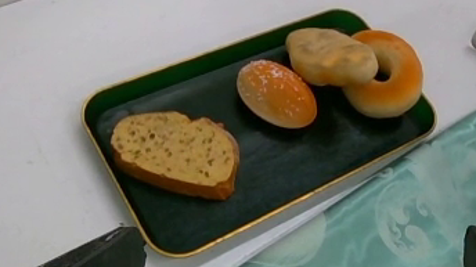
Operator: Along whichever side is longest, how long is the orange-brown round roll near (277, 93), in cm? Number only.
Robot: 8.3
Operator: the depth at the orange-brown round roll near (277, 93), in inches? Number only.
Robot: 19.6
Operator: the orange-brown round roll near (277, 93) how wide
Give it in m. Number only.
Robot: 0.054
